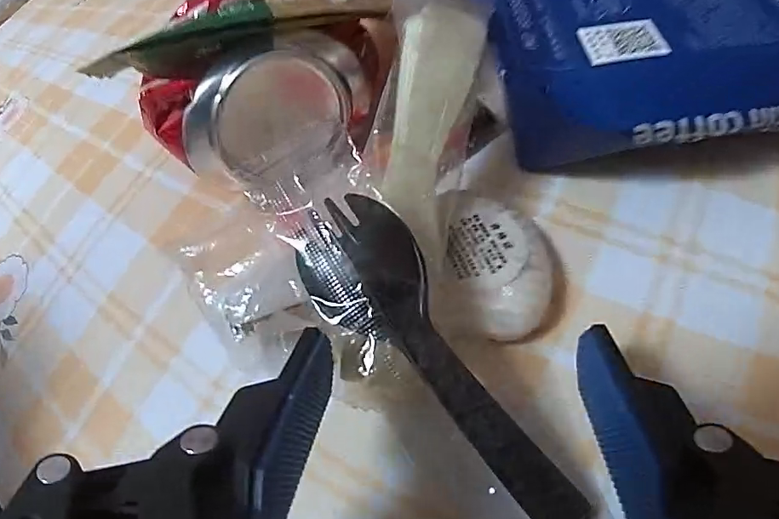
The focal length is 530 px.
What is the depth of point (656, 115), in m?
0.15
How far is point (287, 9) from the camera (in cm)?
15.2
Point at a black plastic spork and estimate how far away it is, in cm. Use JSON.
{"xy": [447, 370], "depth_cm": 11.6}
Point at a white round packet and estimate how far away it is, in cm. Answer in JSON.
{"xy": [498, 267], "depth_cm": 14.4}
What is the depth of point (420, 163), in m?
0.14
